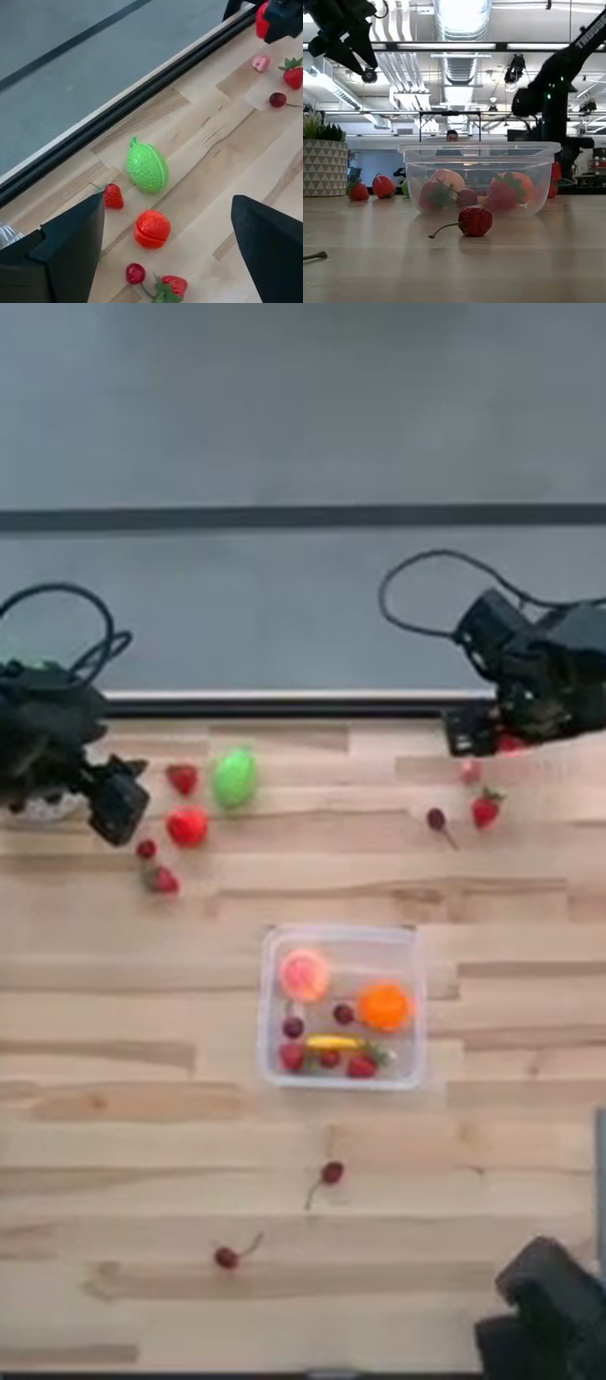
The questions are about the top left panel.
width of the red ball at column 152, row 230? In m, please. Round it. 0.04m
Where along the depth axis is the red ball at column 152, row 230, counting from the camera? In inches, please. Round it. 12in
